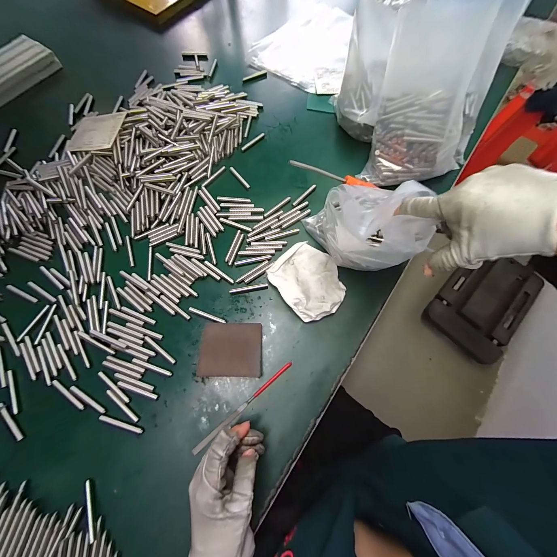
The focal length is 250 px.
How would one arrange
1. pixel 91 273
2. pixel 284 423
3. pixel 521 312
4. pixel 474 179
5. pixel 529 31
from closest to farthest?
pixel 474 179
pixel 284 423
pixel 91 273
pixel 529 31
pixel 521 312

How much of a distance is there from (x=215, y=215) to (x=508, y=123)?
1504 millimetres

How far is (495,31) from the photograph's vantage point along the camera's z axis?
0.347m

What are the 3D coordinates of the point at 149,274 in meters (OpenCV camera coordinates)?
(-0.202, -0.007, 0.396)

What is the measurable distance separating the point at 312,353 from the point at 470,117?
471 millimetres

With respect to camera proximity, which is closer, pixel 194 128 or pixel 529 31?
pixel 194 128

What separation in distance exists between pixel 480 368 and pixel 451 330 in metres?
0.204

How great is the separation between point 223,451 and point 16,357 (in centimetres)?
33.6

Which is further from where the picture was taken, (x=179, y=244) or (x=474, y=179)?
(x=179, y=244)

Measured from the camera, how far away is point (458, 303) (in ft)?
3.543

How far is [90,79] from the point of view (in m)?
0.576

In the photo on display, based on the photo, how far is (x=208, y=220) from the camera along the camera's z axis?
42.8 cm

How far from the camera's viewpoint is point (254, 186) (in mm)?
458

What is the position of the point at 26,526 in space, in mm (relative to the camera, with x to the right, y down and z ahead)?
(-287, 283, 288)

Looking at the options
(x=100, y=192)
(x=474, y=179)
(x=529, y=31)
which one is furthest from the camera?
(x=529, y=31)

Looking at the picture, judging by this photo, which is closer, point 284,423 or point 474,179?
point 474,179

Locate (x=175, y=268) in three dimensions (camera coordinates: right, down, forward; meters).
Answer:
(-0.161, -0.016, 0.394)

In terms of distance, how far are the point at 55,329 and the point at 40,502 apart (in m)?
0.208

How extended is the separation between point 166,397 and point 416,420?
3.600 ft

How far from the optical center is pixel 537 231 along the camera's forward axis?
185 millimetres

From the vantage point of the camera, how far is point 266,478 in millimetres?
306

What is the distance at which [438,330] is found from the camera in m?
1.126

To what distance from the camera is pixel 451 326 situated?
3.591 feet
